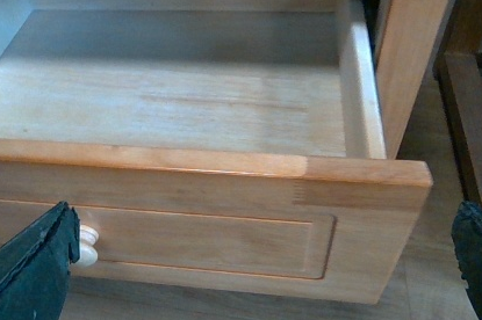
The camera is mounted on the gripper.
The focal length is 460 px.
Should the camera pan right to bring the round knob to the centre of the shot?
Answer:
no
Suppose a robot must pull the round knob, not push it, so it ends up further off-centre in the image. Which side of the round knob should the gripper hold, right or left?
Answer:
left
